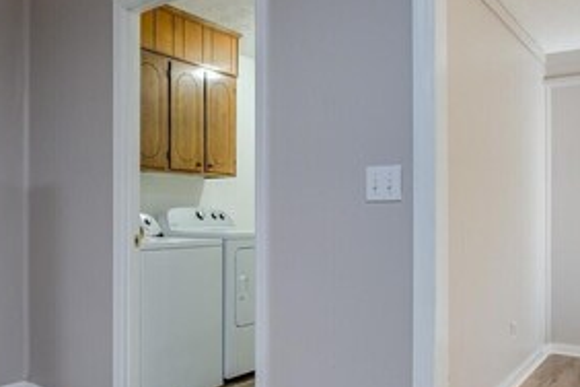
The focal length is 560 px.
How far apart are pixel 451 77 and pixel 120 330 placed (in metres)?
1.94

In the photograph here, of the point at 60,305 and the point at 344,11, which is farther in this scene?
the point at 60,305

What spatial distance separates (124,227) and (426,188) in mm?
1442

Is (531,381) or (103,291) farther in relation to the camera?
(531,381)

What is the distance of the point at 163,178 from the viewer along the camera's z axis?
404 cm

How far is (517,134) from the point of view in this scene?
13.6 feet

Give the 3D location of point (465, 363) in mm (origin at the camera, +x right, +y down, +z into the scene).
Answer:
(818, 839, 2945)

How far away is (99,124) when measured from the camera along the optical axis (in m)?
2.72

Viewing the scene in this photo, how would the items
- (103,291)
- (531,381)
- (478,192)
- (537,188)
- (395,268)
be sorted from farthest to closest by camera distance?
(537,188) > (531,381) > (478,192) > (103,291) > (395,268)

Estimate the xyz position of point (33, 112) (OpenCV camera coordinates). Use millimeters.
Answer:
(-1479, -472, 3050)

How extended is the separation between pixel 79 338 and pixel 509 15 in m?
3.26

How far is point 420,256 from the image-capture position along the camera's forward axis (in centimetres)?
187

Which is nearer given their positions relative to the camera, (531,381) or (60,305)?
(60,305)

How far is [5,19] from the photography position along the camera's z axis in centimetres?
300

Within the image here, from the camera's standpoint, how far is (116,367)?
261cm

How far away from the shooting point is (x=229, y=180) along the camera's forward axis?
470 cm

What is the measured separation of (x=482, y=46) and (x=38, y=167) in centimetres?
254

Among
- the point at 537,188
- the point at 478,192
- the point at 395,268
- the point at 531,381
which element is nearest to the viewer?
the point at 395,268

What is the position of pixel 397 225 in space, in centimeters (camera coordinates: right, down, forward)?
(32, 11, 192)

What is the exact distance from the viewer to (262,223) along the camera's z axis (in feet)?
7.18

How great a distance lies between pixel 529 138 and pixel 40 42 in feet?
11.3

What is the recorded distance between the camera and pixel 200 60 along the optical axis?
3.89m

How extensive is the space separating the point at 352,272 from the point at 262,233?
39cm
